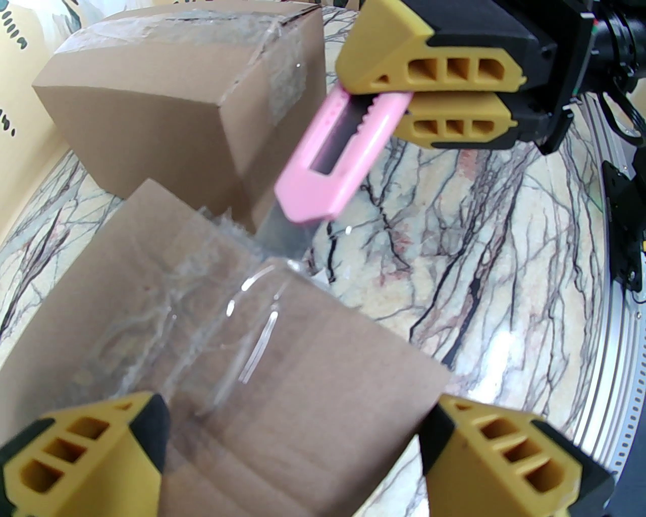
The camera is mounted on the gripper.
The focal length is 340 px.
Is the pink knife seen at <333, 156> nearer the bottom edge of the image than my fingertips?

no

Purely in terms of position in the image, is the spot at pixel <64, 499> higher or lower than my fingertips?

lower

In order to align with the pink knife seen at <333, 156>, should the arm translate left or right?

right

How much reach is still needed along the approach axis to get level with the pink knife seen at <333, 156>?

4.5 cm

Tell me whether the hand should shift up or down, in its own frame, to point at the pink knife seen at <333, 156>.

up

